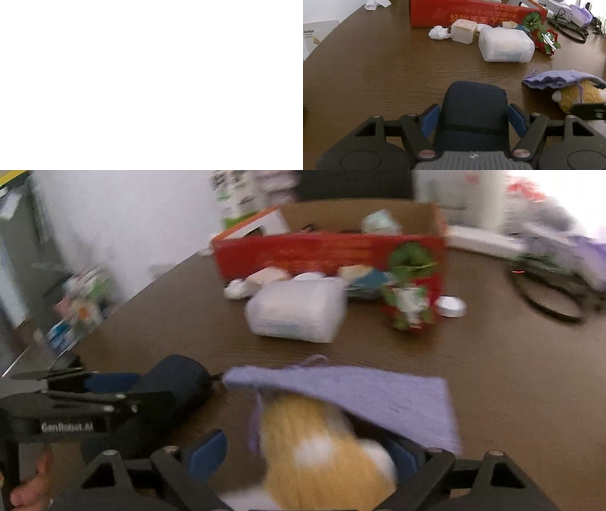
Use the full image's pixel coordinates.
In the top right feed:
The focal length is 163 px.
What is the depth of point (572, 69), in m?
0.301
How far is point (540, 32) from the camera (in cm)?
32.4
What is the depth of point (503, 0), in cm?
54.9
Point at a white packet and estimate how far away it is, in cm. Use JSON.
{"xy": [506, 49], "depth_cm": 25.4}
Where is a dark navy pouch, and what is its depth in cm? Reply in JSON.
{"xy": [474, 106], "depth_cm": 14.0}
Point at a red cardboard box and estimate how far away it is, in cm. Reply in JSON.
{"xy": [472, 15], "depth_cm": 33.5}
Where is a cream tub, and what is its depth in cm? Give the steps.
Location: (465, 30)
Edge pixels: (450, 27), (474, 33)
Apparent size = √((474 - 450)² + (33 - 27)²) = 25 px
Actual size ≈ 4.5 cm
Depth = focal length · actual size / apparent size = 163 · 4.5 / 25 = 29.3 cm
